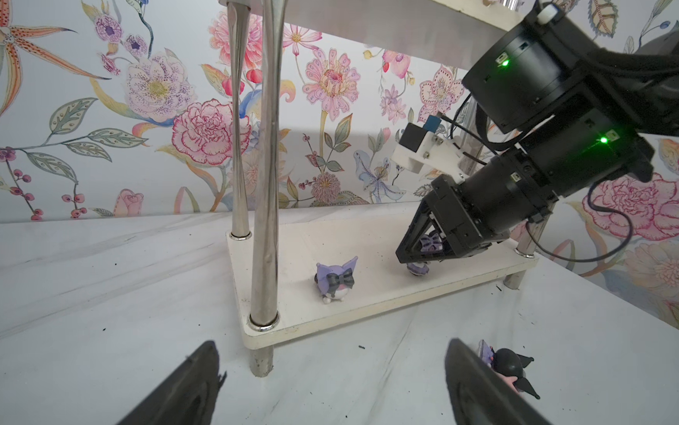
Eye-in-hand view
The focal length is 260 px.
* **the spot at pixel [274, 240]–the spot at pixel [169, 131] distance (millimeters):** 461
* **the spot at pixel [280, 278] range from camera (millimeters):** 314
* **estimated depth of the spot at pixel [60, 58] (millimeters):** 415
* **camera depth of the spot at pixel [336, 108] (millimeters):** 667
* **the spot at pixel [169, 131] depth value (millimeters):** 522
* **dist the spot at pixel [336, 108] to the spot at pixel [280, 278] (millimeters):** 484
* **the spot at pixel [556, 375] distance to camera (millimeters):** 337
